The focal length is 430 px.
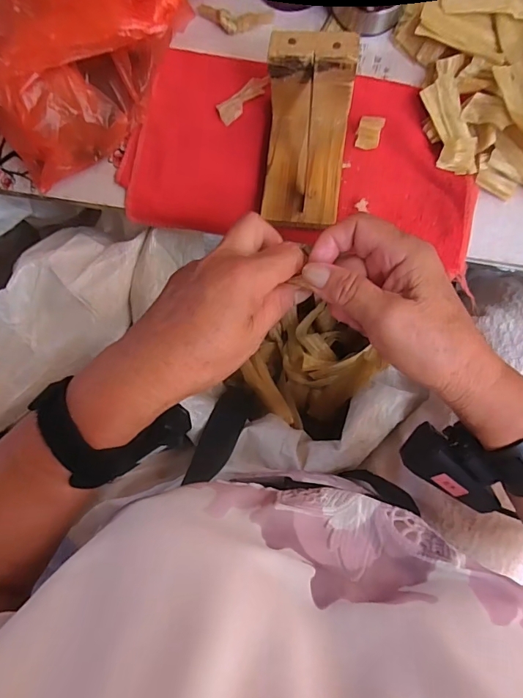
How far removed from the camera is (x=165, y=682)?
0.500ft

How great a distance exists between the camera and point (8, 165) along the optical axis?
396 millimetres

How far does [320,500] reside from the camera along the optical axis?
277 mm

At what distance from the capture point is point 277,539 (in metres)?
0.251

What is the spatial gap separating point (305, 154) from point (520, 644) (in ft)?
1.097

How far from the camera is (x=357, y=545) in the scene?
0.254 metres

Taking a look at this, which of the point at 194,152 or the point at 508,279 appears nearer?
the point at 194,152

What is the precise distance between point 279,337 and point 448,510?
0.250 m

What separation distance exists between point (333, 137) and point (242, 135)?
0.078 m

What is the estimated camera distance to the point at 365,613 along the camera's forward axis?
0.670ft

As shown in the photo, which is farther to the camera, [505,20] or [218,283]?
[505,20]

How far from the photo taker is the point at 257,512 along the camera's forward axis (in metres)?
0.261

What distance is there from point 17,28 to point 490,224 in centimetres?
37.8

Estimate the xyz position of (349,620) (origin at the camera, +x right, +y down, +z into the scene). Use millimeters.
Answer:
(41, 126, 199)

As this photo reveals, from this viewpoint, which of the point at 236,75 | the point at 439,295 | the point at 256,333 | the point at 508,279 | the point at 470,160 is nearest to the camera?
the point at 439,295

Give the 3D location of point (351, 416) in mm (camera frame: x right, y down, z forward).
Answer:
(84, 63, 405)

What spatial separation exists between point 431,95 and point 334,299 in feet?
0.690

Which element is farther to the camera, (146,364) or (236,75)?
(236,75)

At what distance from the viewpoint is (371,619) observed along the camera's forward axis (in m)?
0.200

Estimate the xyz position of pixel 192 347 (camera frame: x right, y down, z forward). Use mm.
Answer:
(-39, -1, 241)

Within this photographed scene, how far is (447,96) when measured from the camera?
334 mm

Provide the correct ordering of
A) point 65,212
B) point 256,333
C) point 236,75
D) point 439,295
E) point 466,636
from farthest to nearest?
1. point 65,212
2. point 236,75
3. point 256,333
4. point 439,295
5. point 466,636
